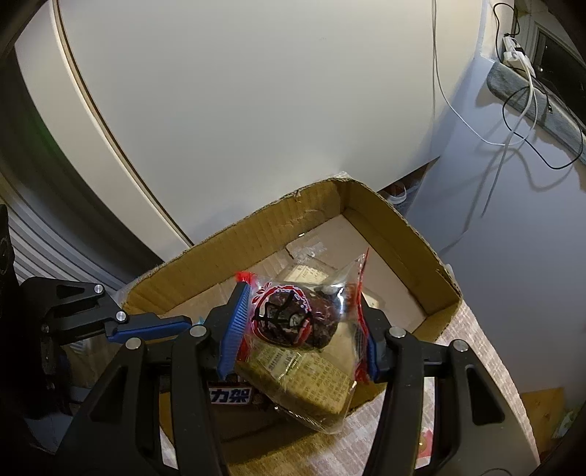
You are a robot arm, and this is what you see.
Estimate the distance that separates the blue chocolate bar @ column 229, row 395 and the dark snack @ column 297, row 319. In inches, please.
=> 5.0 inches
Estimate the distance that separates the box @ column 403, row 234 and the white wall @ column 256, row 91. In inches, please.
=> 7.3 inches
Estimate the distance that separates the surface at column 109, row 248 and the surface at column 191, row 307. In inches, please.
=> 10.9 inches
Estimate the distance that separates the surface at column 150, row 229 and the surface at column 226, row 147. In inches, please.
=> 4.7 inches
Estimate the distance that separates the surface at column 431, row 218 and the surface at column 236, row 398. In inches, please.
=> 29.2 inches
Check whether the distance from the camera to the surface at column 109, row 248 exceeds 20 inches. Write 1 for yes and 0 for no.
=> 0
From this vantage point, how far off is the surface at column 329, row 391? In inches, please.
=> The depth is 4.1 inches.
